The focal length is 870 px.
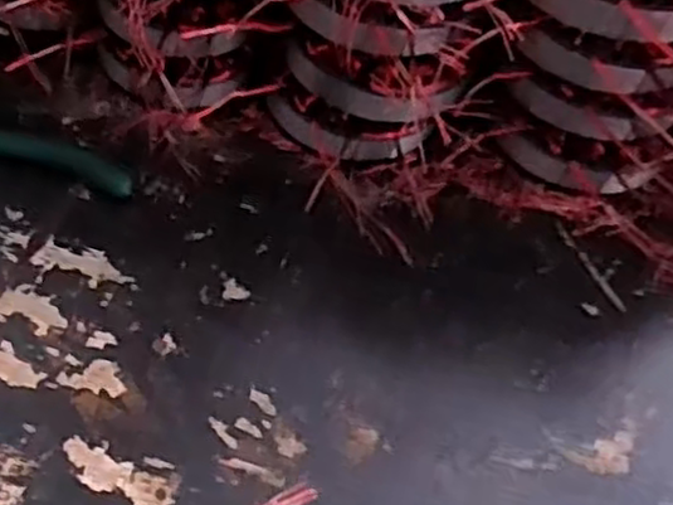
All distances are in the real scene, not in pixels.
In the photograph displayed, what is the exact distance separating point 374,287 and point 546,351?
76mm

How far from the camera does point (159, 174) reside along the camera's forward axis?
0.412 metres

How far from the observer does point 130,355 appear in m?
0.363

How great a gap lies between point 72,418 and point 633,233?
27.2 cm

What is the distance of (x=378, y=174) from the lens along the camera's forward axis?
44.4 cm

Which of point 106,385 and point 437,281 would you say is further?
point 437,281

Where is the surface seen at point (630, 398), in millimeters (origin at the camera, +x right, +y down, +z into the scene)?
(115, 58, 410)

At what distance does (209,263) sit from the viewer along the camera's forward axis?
0.395 m

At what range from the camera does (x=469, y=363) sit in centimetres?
40.0

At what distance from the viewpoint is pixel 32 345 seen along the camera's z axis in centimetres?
35.3

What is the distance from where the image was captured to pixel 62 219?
388 mm

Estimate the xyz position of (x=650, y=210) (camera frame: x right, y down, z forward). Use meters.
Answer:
(0.144, -0.023, 0.469)

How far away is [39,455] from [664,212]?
0.318 meters

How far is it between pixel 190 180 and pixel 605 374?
0.197 meters

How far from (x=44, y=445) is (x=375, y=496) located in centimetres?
13.0

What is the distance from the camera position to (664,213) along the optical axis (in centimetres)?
47.0

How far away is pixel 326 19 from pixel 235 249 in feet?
0.365

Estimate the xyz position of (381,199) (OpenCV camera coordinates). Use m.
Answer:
(0.018, -0.026, 0.433)

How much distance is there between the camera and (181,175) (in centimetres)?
41.5
